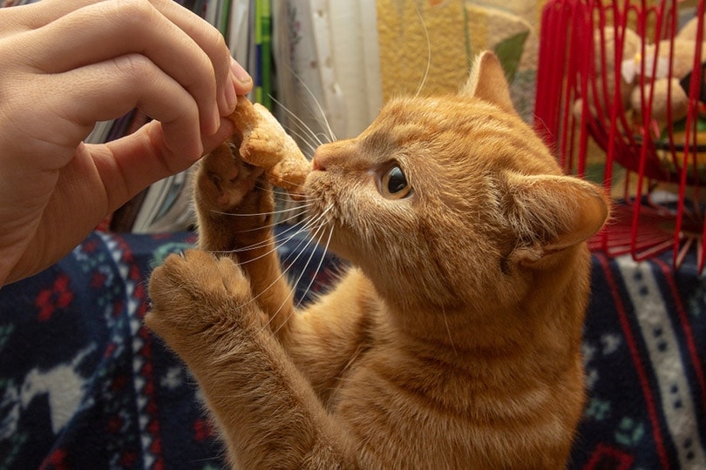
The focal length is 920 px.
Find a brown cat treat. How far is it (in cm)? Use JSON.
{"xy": [269, 146], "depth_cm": 29.7}
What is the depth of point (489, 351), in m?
0.320
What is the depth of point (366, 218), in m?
0.310
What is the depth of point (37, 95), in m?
0.257
